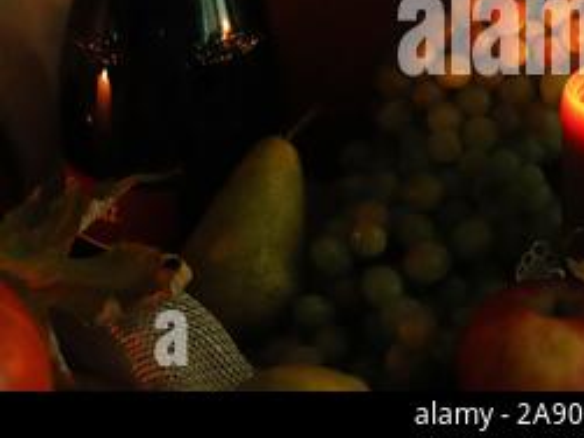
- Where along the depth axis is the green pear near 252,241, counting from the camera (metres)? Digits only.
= 1.127
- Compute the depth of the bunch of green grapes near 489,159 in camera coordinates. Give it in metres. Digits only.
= 1.172
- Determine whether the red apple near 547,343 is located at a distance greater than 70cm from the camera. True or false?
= true
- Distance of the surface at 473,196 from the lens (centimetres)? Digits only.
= 117.8
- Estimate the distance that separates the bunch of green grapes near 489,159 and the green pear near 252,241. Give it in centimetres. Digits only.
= 12.2
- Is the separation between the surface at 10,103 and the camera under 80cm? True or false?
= false
